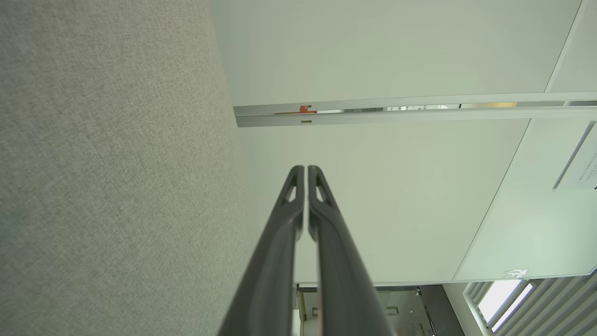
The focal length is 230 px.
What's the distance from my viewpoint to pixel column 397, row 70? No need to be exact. 66 centimetres
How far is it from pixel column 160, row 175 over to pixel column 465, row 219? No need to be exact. 116 centimetres
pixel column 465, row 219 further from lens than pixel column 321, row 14 yes
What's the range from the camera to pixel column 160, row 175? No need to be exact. 21 centimetres
